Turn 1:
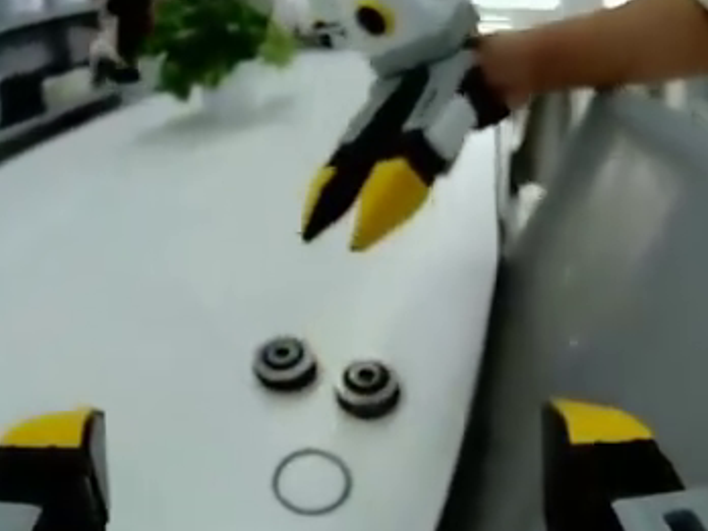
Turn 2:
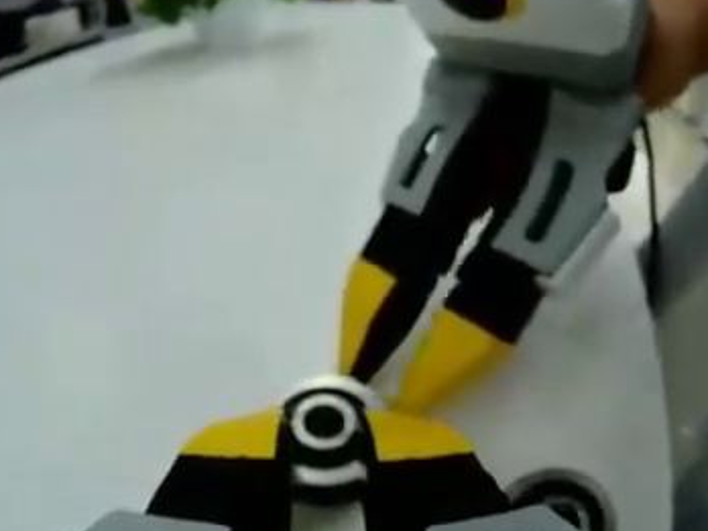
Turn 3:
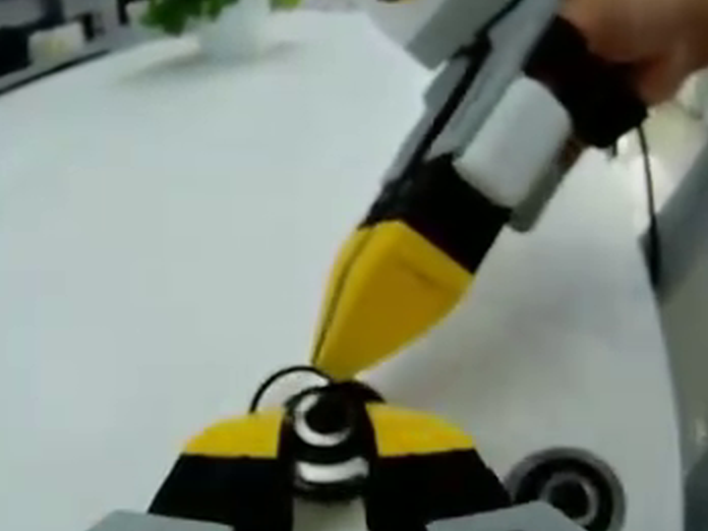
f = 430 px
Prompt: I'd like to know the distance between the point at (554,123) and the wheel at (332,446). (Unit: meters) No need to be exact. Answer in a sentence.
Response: That's roughly 0.11 m.

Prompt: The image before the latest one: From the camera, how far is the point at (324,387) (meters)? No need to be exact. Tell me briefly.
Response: Maybe 0.14 m.

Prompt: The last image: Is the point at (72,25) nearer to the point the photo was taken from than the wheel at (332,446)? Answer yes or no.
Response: no

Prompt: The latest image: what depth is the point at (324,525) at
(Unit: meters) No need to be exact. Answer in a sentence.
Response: I'd say 0.12 m.

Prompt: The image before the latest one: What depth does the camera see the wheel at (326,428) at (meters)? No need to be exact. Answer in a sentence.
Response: It's 0.13 m away.

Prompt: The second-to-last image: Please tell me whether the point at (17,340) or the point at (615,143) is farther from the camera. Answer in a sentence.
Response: I think the point at (17,340).

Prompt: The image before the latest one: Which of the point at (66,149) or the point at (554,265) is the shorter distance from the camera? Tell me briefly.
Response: The point at (554,265), I think.

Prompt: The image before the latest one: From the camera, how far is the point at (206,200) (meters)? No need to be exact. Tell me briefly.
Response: About 0.27 m.

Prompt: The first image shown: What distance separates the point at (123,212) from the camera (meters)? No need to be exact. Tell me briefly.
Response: Approximately 0.54 m.

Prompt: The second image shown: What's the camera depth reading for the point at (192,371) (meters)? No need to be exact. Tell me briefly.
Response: Roughly 0.17 m from the viewpoint.

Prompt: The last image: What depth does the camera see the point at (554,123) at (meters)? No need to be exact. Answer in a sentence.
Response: The depth is 0.10 m.

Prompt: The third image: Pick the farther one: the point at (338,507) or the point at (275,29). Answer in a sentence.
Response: The point at (275,29) is further.

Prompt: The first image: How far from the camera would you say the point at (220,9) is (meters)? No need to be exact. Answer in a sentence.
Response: Its depth is about 0.77 m.

